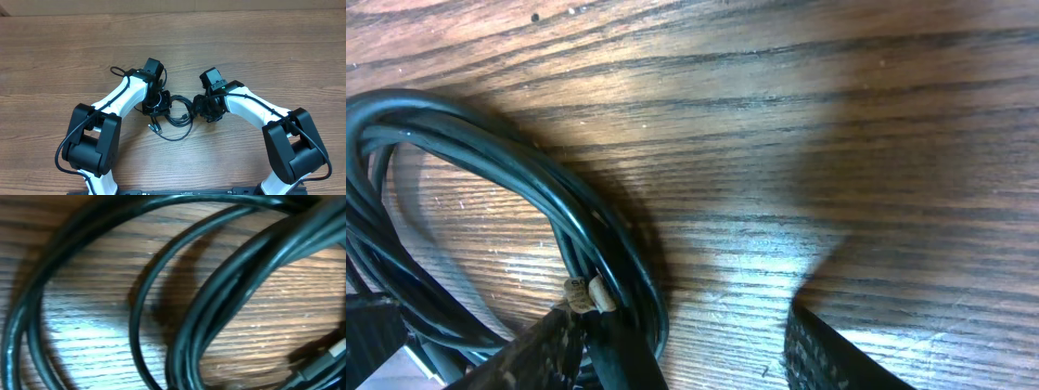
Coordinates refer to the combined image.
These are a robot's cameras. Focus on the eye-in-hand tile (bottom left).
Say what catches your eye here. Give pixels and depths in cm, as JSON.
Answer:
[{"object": "small plug", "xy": [328, 356], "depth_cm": 12.4}]

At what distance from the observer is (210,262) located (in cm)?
9.3

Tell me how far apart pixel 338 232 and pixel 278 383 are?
0.321ft

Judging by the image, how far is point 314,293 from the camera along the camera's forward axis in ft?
0.368

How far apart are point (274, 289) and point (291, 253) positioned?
0.035 meters

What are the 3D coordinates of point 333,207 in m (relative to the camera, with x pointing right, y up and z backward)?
(0.045, 0.024, -0.071)

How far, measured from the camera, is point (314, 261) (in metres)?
0.103

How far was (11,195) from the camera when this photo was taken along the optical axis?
71 mm

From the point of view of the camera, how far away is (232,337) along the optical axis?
11.4 centimetres

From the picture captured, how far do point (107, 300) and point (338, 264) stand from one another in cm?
9.5

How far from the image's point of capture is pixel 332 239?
7.4cm

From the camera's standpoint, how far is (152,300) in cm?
9.5

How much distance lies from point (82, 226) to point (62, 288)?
0.070 feet

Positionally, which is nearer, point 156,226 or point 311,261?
point 156,226

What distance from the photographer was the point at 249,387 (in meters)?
0.137

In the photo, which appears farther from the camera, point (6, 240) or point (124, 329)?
point (124, 329)

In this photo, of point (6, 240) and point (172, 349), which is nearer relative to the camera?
point (6, 240)

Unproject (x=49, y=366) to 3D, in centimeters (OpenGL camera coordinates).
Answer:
(-4.3, -2.6, -9.7)
